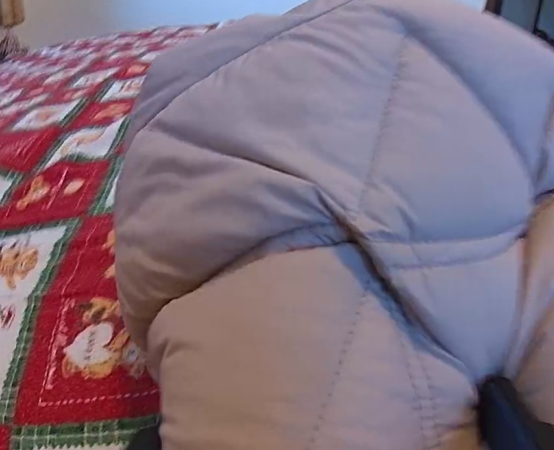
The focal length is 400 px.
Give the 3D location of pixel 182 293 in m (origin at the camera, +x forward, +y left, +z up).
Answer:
(0.090, 0.022, -0.015)

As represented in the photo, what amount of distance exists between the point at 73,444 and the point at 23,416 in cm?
3.3

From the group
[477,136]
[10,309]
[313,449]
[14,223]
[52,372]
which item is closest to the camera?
[313,449]

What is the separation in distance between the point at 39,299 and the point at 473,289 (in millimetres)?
216

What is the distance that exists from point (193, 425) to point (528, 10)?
179.80 inches

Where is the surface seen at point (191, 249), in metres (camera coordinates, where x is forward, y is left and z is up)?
(0.087, 0.019, -0.005)

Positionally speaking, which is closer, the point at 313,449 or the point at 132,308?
the point at 313,449

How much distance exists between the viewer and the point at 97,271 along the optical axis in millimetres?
216

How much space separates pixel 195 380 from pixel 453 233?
2.56 inches

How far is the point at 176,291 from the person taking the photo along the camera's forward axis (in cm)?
9.0

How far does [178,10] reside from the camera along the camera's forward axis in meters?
1.79

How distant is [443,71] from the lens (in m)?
0.09

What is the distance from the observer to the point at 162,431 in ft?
0.26

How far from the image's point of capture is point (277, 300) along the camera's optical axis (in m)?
0.08

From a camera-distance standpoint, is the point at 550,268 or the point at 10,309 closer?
the point at 550,268

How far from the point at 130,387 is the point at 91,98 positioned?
1.474ft

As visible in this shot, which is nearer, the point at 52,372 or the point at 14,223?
the point at 52,372

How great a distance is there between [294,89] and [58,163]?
31.9cm

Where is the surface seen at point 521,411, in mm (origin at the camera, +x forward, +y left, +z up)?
(70, -54, -41)

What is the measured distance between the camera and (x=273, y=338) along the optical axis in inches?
3.05

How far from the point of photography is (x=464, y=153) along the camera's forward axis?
0.287 feet

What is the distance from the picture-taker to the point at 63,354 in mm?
167

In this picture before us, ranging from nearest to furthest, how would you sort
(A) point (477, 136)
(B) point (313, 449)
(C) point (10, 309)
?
(B) point (313, 449), (A) point (477, 136), (C) point (10, 309)
